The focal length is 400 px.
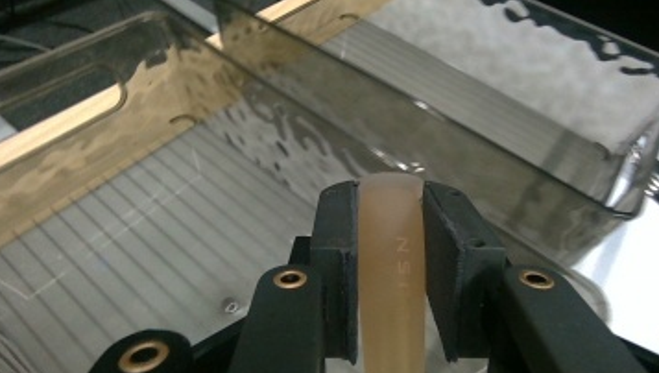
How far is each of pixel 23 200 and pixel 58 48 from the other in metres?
0.08

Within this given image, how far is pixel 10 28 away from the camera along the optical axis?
4.659ft

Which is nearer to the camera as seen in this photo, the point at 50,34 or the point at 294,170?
the point at 294,170

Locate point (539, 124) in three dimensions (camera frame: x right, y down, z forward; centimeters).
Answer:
(16.5, -4.9, 30.5)

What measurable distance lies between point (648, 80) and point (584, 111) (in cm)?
4.6

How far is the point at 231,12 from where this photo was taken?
0.25m

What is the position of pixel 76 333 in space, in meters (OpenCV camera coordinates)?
(-0.119, 0.069, 0.194)

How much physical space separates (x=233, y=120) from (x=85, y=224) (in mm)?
99

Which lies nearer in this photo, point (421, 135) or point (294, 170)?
point (421, 135)

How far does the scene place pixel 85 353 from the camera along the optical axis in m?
0.19

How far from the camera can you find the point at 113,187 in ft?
0.80

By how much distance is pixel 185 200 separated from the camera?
0.794ft

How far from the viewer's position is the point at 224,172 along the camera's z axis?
255mm

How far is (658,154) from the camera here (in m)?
0.19

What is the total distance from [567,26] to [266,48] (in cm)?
20.5

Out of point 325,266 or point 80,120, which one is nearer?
point 325,266

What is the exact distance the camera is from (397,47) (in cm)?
35.1
